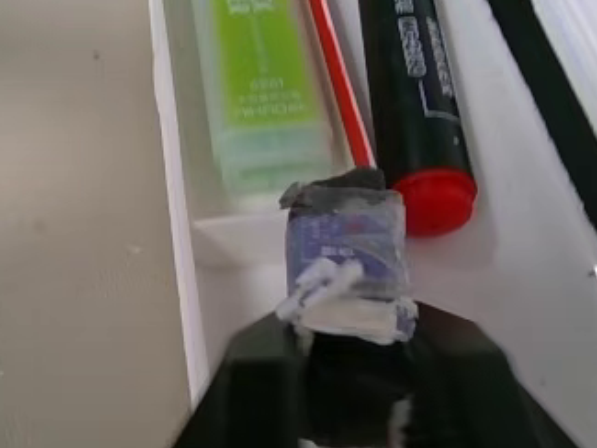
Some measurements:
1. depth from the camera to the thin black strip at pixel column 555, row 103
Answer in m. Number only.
0.165
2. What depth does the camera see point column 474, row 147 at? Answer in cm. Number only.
17.2
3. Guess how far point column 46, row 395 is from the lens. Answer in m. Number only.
0.137
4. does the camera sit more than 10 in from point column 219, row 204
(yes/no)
no
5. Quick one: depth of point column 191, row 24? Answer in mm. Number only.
178
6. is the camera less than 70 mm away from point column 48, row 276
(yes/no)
no
